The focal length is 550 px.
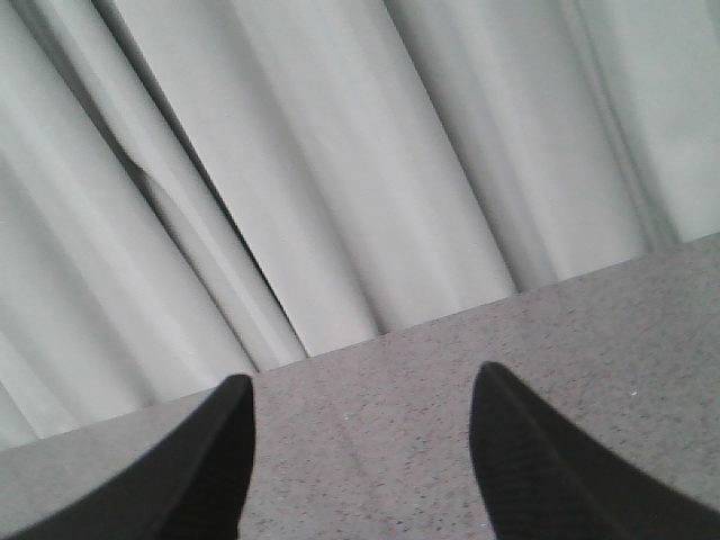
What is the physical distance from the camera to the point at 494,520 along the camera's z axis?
0.102 meters

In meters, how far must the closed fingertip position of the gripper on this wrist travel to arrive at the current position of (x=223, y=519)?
0.038

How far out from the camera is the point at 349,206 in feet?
2.040

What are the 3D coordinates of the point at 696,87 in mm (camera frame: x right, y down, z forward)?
(299, -154, 499)

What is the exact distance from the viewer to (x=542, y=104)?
0.523 meters

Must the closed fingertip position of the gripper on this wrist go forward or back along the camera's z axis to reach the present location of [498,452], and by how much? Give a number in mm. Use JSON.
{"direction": "back", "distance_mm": 21}

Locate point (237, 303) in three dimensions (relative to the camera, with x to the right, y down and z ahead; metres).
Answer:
(-0.156, 0.056, 0.680)

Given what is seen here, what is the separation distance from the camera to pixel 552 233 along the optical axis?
1.881 feet

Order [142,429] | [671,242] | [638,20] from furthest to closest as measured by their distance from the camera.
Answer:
[142,429], [671,242], [638,20]

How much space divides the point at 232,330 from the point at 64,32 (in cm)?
38.3

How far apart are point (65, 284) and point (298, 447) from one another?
39.5 centimetres

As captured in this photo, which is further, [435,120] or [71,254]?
[71,254]

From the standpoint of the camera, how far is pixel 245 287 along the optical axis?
660 millimetres

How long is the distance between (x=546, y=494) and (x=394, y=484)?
0.382 m

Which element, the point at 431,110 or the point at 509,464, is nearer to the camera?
the point at 509,464

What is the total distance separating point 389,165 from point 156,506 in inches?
20.88

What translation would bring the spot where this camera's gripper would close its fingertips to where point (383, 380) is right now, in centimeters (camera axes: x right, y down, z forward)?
(1.9, 9.5, 45.1)

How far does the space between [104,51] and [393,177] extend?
0.328 metres

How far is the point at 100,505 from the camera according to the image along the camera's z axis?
6.9 cm

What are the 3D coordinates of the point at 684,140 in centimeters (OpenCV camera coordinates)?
(30.0, -11.1, 52.1)

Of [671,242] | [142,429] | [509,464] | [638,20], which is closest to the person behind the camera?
[509,464]

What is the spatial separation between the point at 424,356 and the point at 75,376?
0.492m

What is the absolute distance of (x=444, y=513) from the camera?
0.384 m

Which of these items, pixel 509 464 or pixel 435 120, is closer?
pixel 509 464

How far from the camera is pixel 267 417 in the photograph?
0.601 meters

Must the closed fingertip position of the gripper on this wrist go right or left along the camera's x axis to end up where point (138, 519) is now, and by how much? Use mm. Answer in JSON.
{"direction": "left", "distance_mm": 27}

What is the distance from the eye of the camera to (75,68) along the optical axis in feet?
1.986
